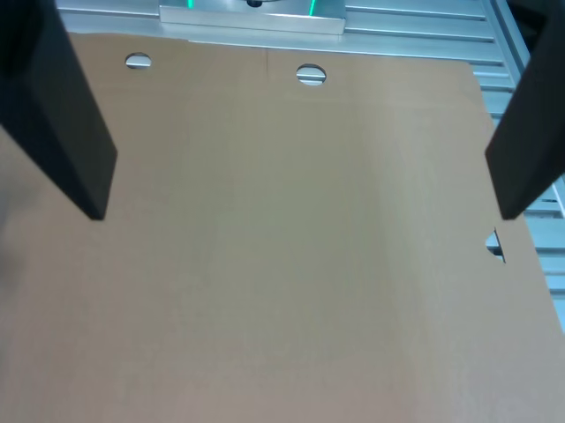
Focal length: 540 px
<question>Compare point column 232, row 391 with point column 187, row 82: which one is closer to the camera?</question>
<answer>point column 232, row 391</answer>
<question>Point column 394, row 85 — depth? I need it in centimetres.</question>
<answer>56.3 centimetres</answer>
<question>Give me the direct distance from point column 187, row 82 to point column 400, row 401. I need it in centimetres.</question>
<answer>34.3 centimetres</answer>
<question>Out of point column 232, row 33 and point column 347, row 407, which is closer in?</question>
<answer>point column 347, row 407</answer>
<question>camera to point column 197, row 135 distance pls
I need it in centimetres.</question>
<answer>49.0 centimetres</answer>
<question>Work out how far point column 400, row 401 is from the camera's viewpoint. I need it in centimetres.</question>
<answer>37.6 centimetres</answer>
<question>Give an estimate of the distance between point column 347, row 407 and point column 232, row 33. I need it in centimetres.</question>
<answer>39.7 centimetres</answer>
